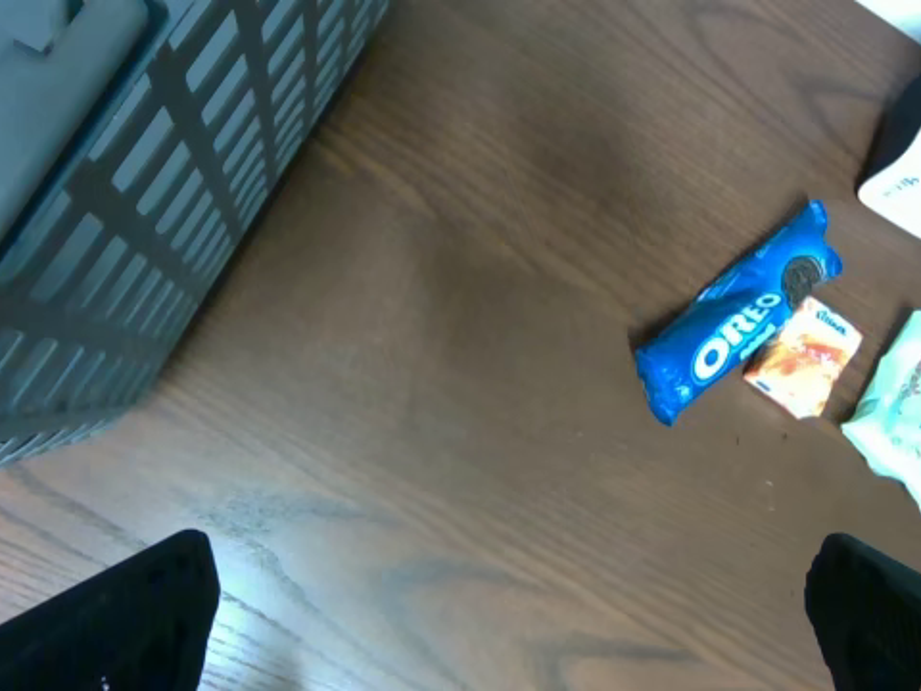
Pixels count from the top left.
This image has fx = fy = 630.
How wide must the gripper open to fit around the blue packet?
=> 5.6 cm.
